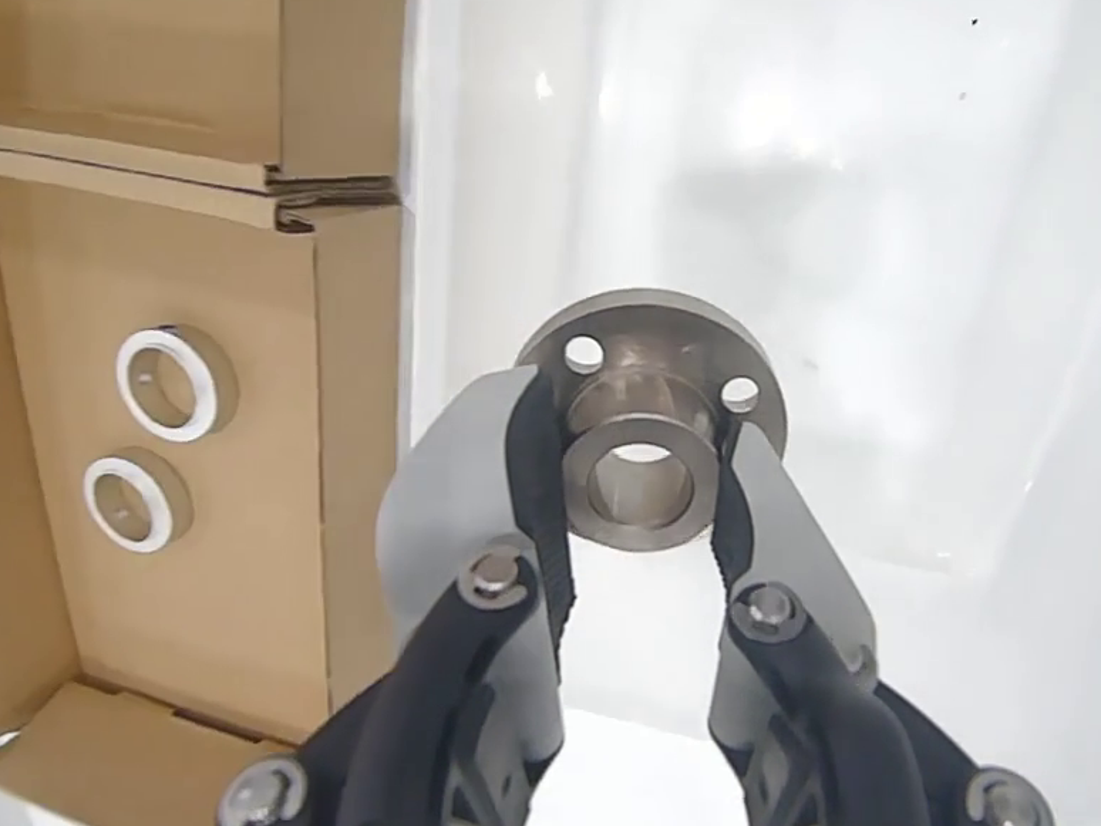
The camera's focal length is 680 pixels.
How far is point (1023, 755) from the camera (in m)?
0.282
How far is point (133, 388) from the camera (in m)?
0.286
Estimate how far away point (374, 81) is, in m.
0.216
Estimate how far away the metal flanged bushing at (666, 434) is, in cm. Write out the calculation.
True size ≈ 4.8 cm
Edges: (622, 292), (698, 532)
Size in pixels = sqrt((698 - 622)^2 + (532 - 292)^2) = 252 px
Distance from the camera = focal length * true size / size in pixels = 680 * 4.8 / 252 = 13.0 cm
